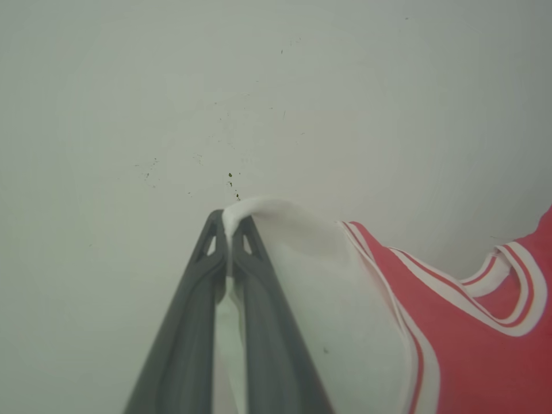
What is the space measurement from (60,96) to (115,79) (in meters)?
0.066

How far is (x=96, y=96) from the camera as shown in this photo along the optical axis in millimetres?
306

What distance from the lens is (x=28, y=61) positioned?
0.902 feet

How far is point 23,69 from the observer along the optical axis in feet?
0.901

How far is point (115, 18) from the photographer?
30.2 centimetres

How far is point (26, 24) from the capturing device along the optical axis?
0.884 ft

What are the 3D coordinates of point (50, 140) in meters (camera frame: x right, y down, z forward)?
(-0.264, -0.078, 0.293)

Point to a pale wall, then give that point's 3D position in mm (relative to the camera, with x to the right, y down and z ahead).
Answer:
[44, 115], at (-268, -107, 288)

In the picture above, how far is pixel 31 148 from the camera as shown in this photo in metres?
0.288

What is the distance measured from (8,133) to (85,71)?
11.3 centimetres

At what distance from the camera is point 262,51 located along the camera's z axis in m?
0.392

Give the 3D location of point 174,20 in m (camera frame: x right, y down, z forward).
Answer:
(-0.125, -0.232, 0.327)

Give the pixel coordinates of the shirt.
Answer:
[475,356]

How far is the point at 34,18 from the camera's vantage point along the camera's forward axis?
0.892 ft
